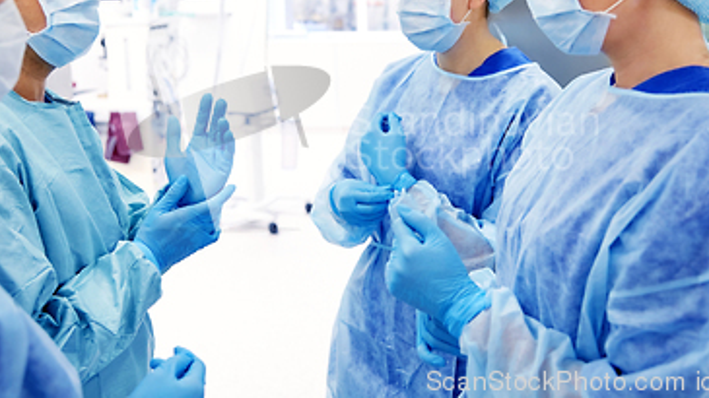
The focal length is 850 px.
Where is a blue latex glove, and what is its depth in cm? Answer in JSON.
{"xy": [432, 272], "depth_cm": 106.8}
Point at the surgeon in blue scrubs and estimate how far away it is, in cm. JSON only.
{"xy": [441, 142], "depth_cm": 143.7}
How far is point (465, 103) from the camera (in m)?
1.44
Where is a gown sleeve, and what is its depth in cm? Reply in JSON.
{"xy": [28, 268], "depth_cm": 101.9}
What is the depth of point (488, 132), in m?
1.38
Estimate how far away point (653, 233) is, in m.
0.90
